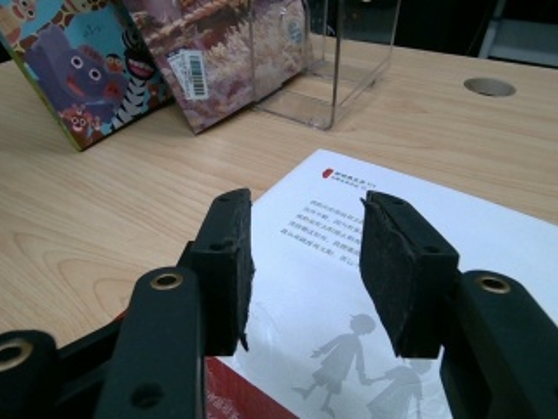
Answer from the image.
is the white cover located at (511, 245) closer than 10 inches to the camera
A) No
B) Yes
B) Yes
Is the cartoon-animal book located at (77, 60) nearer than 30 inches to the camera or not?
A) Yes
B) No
A) Yes
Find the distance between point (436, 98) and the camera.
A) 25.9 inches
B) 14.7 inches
B) 14.7 inches
